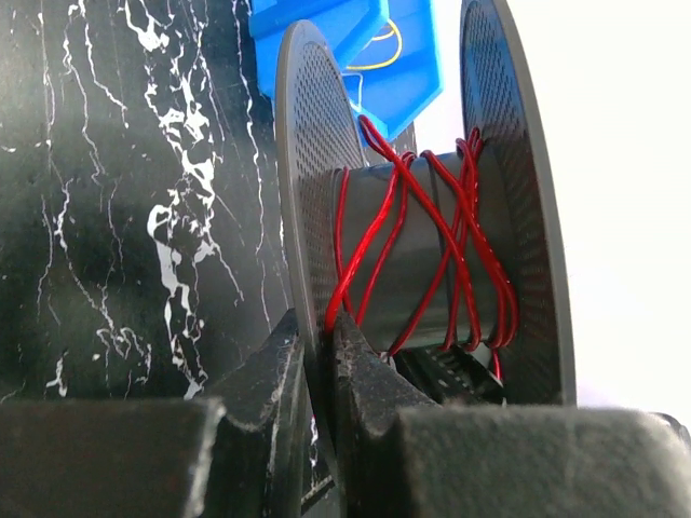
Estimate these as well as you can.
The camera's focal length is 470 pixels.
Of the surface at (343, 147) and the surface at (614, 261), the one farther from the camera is the surface at (614, 261).
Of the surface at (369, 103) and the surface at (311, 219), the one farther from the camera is the surface at (369, 103).
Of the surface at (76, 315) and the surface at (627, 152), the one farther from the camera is the surface at (627, 152).
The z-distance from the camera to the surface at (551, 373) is thirteen centimetres.
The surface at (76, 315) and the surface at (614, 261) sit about sixty-eight centimetres from each other.
